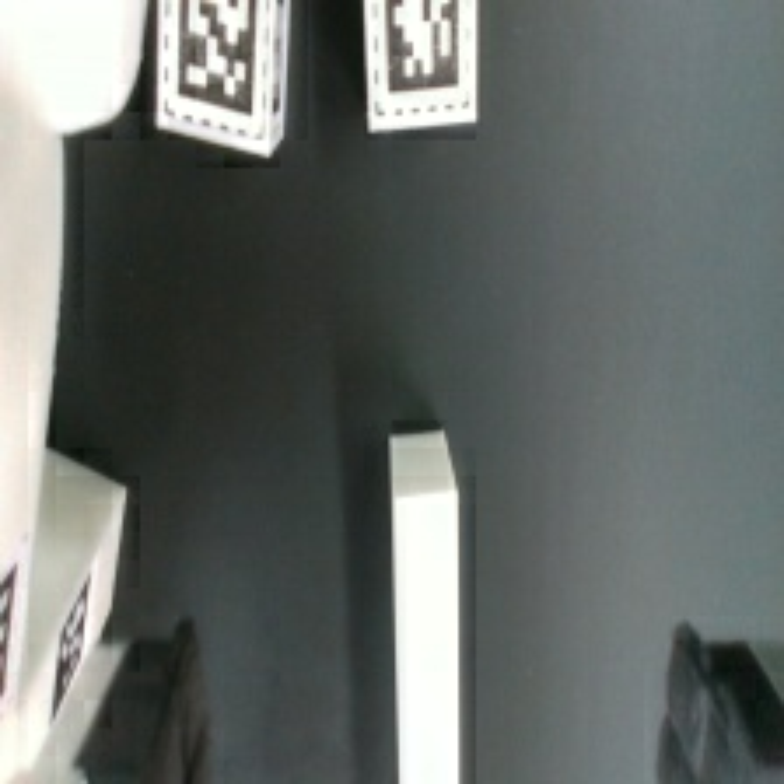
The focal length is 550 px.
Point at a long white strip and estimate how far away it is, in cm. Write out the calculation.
Position in the image: (425, 519)
Edges: (398, 608), (457, 607)
Size in pixels = sqrt((457 - 398)^2 + (608 - 607)^2) = 59 px
Real size ≈ 2.0 cm
Depth = focal length * real size / size in pixels = 550 * 2.0 / 59 = 18.6 cm
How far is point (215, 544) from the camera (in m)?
0.210
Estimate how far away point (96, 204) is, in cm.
18.4
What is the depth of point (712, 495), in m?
0.222
